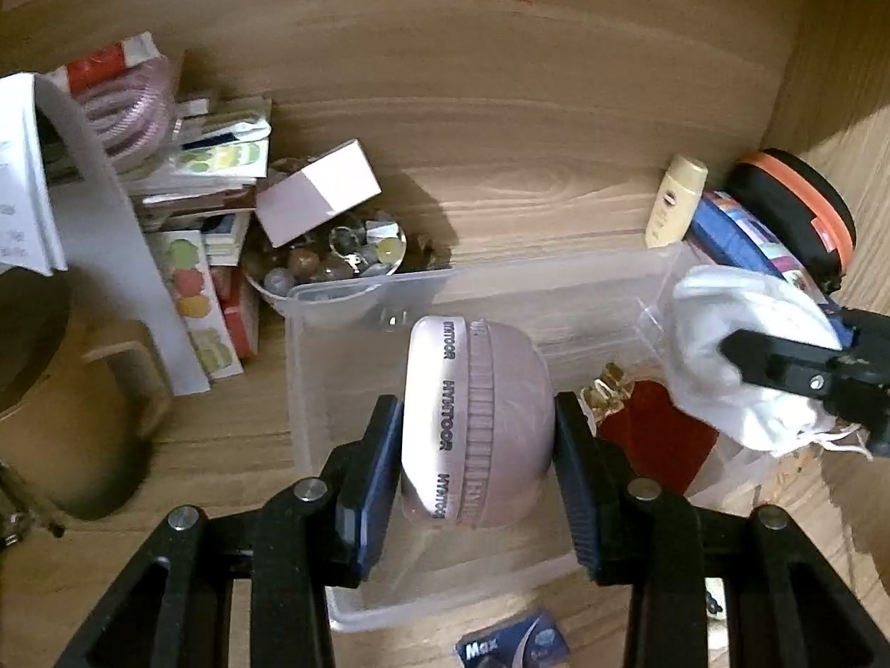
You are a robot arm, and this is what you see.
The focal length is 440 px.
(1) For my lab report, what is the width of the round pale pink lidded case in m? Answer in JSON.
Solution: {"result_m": 0.035}
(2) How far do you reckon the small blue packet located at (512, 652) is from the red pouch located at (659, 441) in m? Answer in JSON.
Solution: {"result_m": 0.139}
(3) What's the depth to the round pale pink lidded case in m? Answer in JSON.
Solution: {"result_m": 0.093}
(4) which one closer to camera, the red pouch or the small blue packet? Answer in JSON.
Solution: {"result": "small blue packet"}
